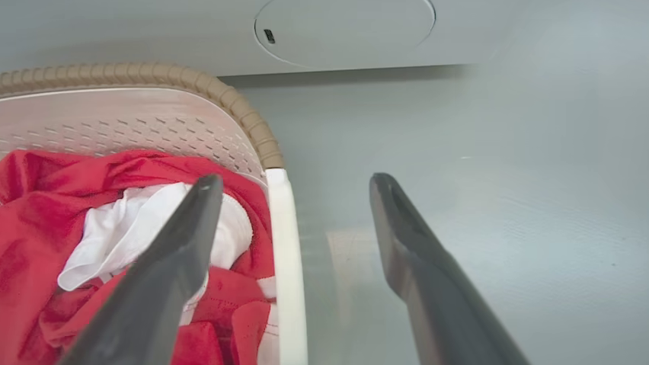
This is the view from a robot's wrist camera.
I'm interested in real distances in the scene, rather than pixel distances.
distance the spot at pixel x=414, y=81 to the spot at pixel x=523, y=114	9.1 cm
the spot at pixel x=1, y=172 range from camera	22.1 cm
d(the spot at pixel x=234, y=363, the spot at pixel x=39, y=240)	13.6 cm
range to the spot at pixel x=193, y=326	20.2 cm
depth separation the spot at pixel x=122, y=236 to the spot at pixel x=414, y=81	11.0 cm
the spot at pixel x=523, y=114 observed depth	30.5 cm
